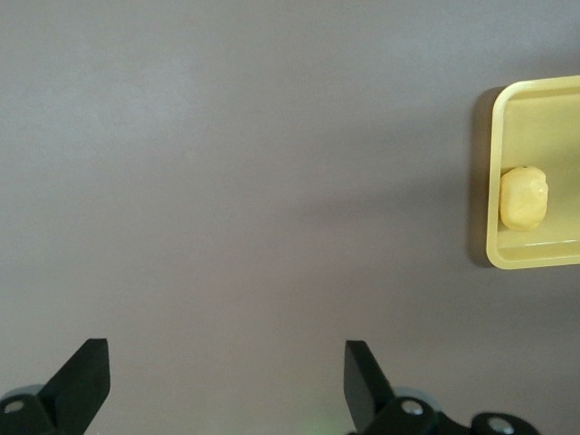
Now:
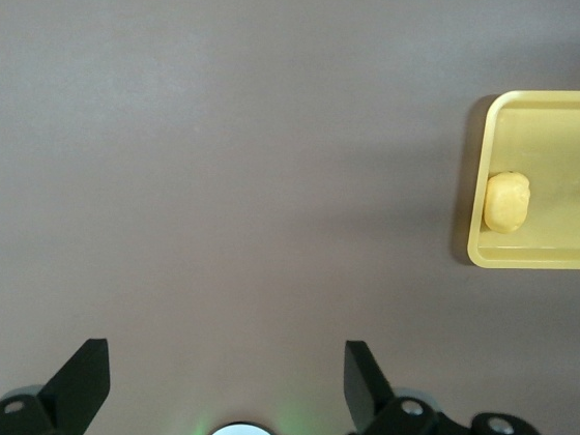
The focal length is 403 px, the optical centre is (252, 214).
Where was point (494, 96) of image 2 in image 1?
[499, 89]
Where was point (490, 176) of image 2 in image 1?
[503, 173]
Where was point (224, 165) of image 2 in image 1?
[222, 187]
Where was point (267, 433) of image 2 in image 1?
out of view
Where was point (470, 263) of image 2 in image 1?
[490, 265]
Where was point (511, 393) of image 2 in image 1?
[547, 396]
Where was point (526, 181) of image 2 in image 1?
[542, 176]
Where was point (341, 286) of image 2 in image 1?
[356, 301]
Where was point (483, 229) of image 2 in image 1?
[500, 228]
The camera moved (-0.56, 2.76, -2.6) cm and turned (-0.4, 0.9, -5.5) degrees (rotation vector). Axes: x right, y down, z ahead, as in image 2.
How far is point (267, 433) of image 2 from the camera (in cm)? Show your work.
Same point in image 1: out of view, so can't triangulate
Estimated depth ≈ 70.3 cm
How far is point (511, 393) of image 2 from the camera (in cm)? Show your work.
Same point in image 1: (547, 396)
Lens distortion: small
Corrected for the turn = (547, 396) rotated by (0.4, -0.9, 5.5) degrees = (518, 417)
Parallax in y = 417 − 393 = 24 px
Pixels from centre = 417 − 214 = 203 px
Depth = (focal length × move down − pixels from centre × move ahead) / parallax = (403 × 2.76 − 203 × (-2.6)) / 24 = (1112.28 − (-527.8)) / 24 = 1640.08 / 24 = 68.3 cm
